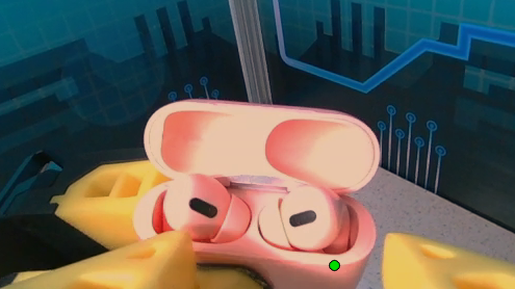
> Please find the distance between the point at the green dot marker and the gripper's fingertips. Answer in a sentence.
The Euclidean distance from the gripper fingertips to the point at the green dot marker is 0.5 in.
